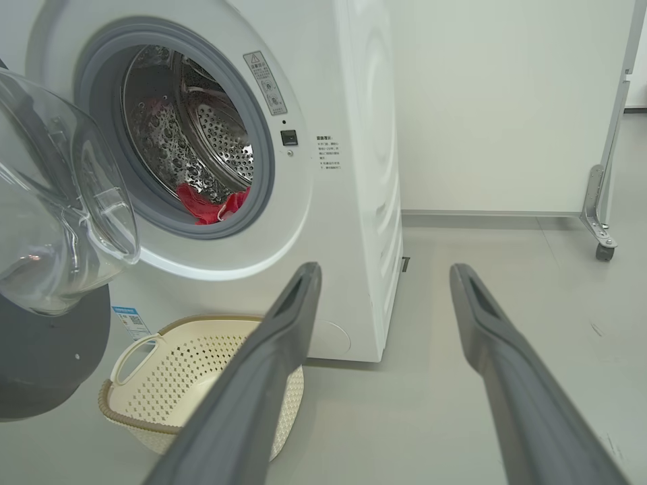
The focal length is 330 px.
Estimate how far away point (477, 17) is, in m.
0.798
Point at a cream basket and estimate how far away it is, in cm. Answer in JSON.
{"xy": [164, 411], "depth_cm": 60.2}
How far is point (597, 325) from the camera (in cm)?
74.0
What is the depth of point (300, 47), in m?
0.380
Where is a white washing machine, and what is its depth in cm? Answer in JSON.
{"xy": [352, 169], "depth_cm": 45.4}
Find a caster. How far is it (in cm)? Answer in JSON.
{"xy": [605, 252], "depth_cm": 92.6}
